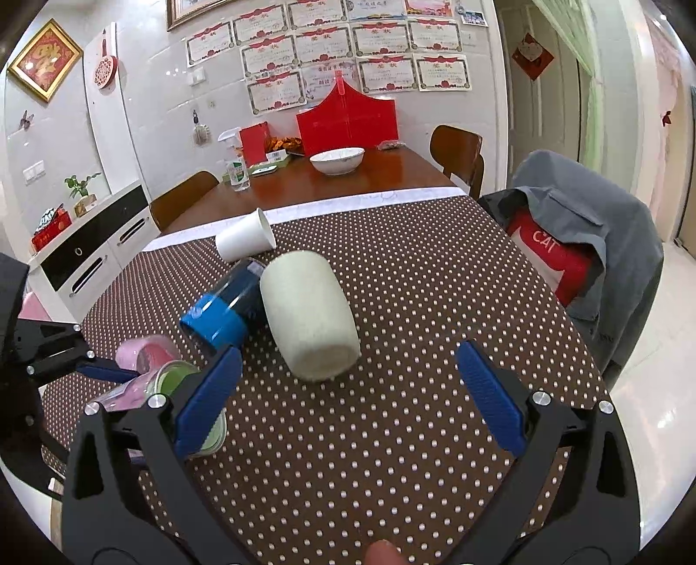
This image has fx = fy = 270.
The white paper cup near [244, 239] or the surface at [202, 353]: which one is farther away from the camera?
the white paper cup near [244, 239]
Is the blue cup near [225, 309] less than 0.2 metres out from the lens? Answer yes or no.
no
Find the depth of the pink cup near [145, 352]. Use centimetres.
20.2 centimetres
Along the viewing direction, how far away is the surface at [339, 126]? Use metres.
1.011 metres
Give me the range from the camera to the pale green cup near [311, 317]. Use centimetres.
20.6 centimetres
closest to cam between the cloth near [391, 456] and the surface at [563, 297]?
the cloth near [391, 456]
